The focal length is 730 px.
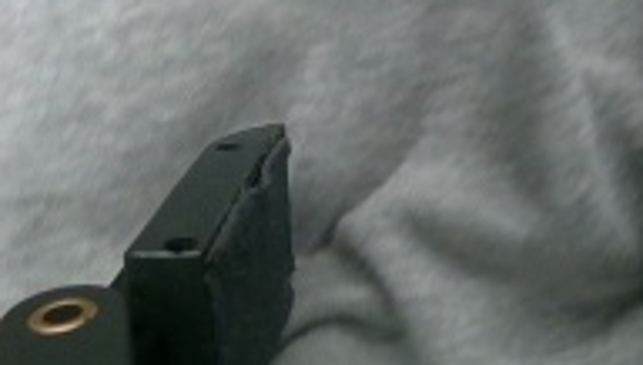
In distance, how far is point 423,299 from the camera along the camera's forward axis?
90 mm

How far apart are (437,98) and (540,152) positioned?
0.016 m

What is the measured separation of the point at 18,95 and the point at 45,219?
0.73 inches

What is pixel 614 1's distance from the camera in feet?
0.327

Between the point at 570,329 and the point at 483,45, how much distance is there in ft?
0.135

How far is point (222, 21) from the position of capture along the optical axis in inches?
4.19

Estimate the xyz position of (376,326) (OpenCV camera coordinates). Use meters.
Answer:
(0.007, 0.018, 0.091)

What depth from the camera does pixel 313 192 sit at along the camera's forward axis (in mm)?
99

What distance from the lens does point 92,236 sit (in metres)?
0.099

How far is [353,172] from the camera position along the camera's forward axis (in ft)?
0.326

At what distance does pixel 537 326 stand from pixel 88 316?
51mm

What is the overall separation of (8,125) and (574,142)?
0.252 ft

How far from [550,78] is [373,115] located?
0.083 feet

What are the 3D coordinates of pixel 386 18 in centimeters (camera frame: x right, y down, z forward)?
(1.0, -2.4, 10.5)

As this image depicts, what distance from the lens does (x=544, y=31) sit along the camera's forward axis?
9.9cm

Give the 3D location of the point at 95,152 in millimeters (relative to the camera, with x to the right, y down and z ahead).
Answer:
(-30, -4, 101)

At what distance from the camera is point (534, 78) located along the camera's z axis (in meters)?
0.098

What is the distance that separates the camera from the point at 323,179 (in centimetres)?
9.9
